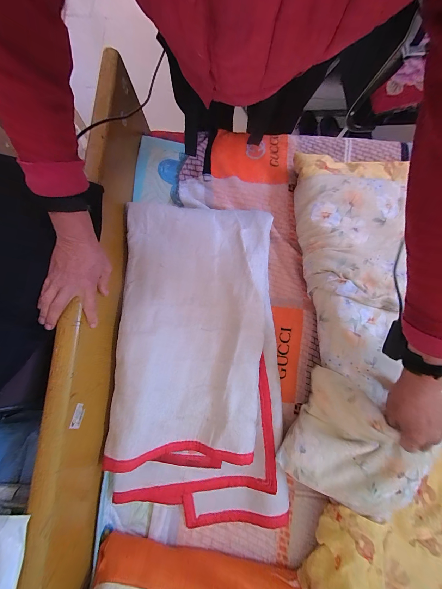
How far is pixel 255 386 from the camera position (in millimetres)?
483

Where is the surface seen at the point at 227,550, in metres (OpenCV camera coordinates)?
(0.014, 0.573, 0.494)

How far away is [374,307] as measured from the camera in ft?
1.63

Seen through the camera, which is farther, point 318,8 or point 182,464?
point 182,464

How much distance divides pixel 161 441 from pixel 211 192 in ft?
2.06

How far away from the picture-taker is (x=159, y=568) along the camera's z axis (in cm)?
43.2

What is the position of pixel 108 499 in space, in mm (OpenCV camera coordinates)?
(-251, 456, 490)

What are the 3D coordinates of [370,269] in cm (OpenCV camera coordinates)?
(33.4, -5.6, 49.2)

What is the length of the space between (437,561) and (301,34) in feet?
3.06

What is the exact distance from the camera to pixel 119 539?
18.07 inches

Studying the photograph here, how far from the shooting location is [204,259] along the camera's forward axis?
1.831ft

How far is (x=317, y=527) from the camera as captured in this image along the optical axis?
47.2 centimetres

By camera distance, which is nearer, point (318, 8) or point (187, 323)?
point (318, 8)

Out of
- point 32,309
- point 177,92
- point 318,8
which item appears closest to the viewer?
point 318,8

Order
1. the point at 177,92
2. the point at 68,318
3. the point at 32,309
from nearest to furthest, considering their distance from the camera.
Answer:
the point at 68,318, the point at 32,309, the point at 177,92

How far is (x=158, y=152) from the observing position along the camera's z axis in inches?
25.88

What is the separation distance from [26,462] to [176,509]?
32.8 cm

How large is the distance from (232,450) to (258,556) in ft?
0.89

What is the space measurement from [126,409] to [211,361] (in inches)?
7.94

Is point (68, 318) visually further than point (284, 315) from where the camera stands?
No

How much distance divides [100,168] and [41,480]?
573 mm

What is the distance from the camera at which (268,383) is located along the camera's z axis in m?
0.52

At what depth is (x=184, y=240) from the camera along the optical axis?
22.03 inches
